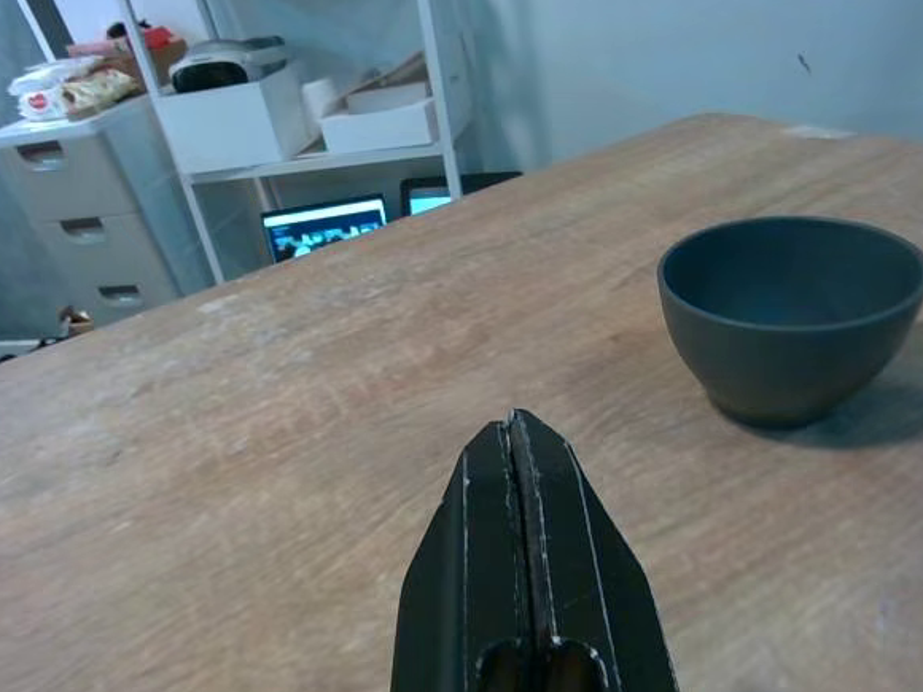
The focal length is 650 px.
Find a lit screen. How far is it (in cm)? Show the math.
Position in the image: (323, 225)
Endpoints: (266, 238), (387, 216)
Apparent size = sqrt((387 - 266)^2 + (238 - 216)^2) = 123 px
Physical size ≈ 26.5 cm
Depth = focal length * physical size / apparent size = 650 * 26.5 / 123 = 140.0 cm
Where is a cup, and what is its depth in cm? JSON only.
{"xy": [794, 311], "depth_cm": 28.9}
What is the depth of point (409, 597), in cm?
7.4
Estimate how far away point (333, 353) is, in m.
0.390
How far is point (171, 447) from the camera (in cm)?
34.0
